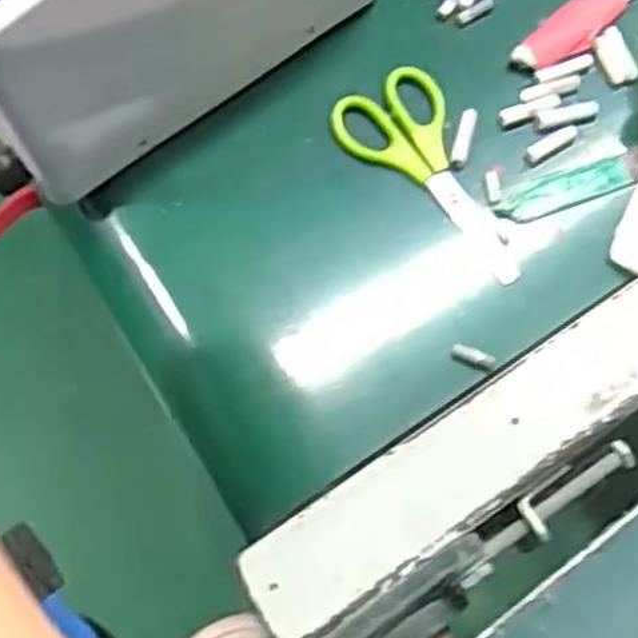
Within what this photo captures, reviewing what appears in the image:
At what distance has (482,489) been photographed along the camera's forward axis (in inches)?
17.31

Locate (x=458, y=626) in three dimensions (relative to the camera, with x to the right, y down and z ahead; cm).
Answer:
(6.4, 13.7, 44.3)

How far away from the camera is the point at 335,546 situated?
435mm

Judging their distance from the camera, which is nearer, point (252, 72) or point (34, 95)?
point (34, 95)

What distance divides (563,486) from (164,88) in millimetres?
271

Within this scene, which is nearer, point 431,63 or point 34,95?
point 34,95

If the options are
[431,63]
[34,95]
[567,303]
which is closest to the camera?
[34,95]

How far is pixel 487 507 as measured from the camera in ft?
1.442

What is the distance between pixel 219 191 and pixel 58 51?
0.125 meters

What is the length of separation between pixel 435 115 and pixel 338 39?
77 millimetres

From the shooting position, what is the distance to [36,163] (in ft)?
1.509

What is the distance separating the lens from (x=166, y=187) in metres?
0.498

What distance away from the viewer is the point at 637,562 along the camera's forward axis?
0.442 metres

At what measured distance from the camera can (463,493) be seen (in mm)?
439

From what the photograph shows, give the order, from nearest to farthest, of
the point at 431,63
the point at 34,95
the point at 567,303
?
1. the point at 34,95
2. the point at 567,303
3. the point at 431,63

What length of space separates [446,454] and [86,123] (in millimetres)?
226

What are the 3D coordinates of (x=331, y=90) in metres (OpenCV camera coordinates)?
(0.007, -0.123, 0.507)

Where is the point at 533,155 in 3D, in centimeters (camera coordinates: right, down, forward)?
(11.4, -8.7, 49.6)

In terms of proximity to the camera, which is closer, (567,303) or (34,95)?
(34,95)

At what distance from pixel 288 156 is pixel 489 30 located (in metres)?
0.139

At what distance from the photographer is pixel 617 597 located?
0.437 m

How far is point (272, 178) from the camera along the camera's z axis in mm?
500

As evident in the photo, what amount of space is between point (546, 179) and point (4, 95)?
0.266 meters
